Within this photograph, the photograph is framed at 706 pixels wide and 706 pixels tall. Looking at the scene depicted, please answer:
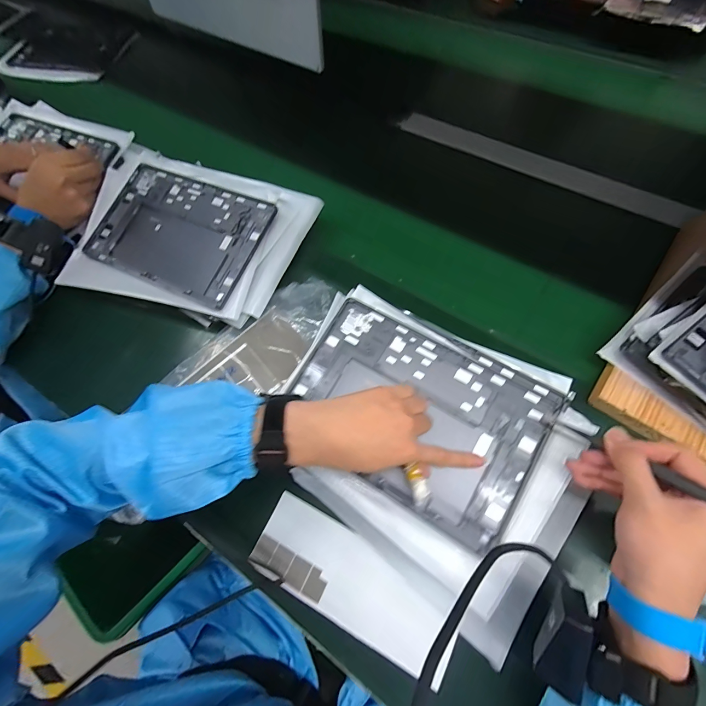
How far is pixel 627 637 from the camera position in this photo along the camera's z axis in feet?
0.771

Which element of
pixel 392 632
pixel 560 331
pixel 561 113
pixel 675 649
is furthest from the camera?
pixel 561 113

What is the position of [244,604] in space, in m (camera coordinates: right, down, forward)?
(-0.150, 0.348, 0.467)

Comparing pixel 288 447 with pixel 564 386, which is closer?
pixel 288 447

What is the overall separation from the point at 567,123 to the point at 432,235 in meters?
0.913

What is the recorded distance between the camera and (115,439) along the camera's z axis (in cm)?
27.2

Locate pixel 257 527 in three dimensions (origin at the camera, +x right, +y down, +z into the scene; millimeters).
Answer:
(-106, 194, 375)

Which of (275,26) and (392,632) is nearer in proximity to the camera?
(392,632)

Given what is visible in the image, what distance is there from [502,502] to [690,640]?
0.447ft

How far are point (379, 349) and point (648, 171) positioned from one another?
119.1 cm

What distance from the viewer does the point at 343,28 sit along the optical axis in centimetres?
60.3

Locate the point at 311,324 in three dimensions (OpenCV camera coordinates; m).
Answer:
(-0.057, -0.039, 0.459)

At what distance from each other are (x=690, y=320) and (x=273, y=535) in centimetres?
50.2

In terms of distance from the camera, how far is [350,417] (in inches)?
11.66

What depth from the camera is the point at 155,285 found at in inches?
18.18

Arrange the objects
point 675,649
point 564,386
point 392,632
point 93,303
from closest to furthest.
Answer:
point 675,649, point 392,632, point 564,386, point 93,303

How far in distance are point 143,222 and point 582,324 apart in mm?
638

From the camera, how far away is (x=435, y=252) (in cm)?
52.5

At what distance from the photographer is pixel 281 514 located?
0.382 m

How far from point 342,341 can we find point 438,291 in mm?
180

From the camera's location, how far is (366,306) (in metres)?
0.400

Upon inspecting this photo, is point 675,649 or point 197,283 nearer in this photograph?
point 675,649

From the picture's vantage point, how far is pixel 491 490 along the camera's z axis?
0.328m
